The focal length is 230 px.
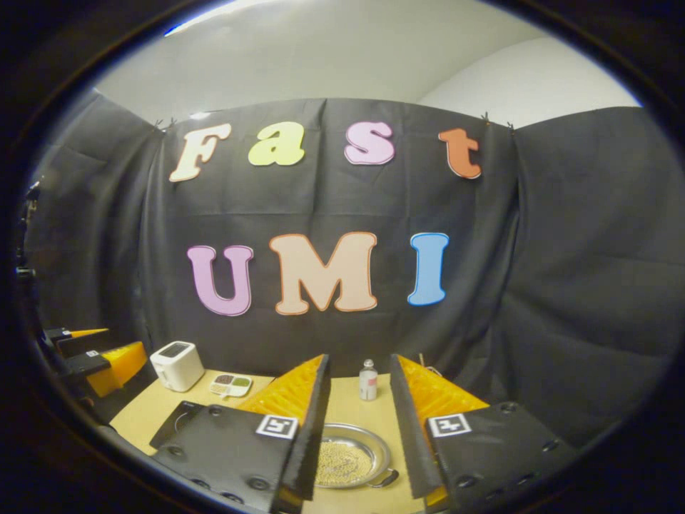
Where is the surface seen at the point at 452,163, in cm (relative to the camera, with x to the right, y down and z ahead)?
(47.6, -47.1, 84.2)

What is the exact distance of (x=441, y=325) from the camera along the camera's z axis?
0.823 metres

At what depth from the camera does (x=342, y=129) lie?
2.574 ft

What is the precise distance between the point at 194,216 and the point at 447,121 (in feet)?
4.027

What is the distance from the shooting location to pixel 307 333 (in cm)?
79.3

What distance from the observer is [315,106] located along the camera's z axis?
75.5 cm

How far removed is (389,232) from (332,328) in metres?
0.452

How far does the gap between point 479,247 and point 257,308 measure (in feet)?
3.034

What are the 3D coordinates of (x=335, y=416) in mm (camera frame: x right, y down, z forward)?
(-34, 575, 560)

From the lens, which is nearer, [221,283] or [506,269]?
[221,283]

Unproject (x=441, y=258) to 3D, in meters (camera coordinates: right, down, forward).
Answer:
(0.385, 0.007, 0.831)

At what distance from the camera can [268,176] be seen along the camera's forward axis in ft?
2.438

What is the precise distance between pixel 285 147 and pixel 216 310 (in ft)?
2.371

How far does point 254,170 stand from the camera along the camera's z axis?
2.409ft

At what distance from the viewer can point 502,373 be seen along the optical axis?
711 mm

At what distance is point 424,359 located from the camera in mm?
824

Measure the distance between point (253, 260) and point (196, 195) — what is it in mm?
379

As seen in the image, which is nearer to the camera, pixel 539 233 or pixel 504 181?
pixel 539 233

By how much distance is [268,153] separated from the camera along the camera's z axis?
0.731 m

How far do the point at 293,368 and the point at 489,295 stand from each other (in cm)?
91.1

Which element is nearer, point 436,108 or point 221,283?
point 221,283
